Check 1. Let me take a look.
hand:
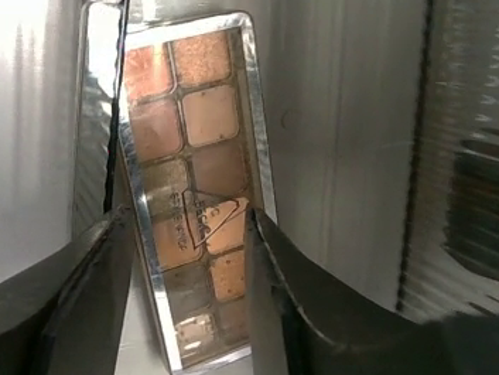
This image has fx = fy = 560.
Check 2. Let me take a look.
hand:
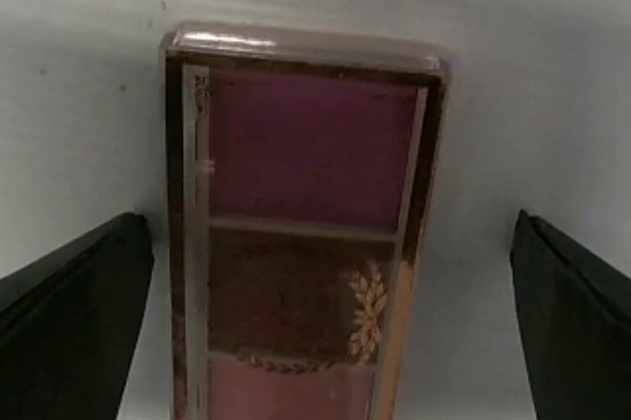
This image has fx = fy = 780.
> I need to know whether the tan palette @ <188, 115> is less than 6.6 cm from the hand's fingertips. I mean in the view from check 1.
yep
